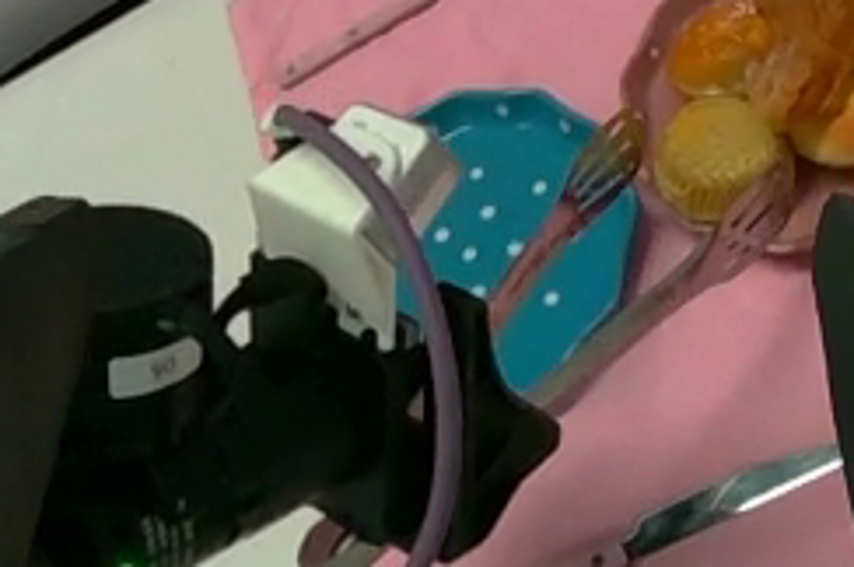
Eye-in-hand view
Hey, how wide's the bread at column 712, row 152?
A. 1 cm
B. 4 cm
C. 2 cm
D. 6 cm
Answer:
D
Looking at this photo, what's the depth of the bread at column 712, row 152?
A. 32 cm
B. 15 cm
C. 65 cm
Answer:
C
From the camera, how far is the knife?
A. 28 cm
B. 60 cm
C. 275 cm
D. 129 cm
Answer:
B
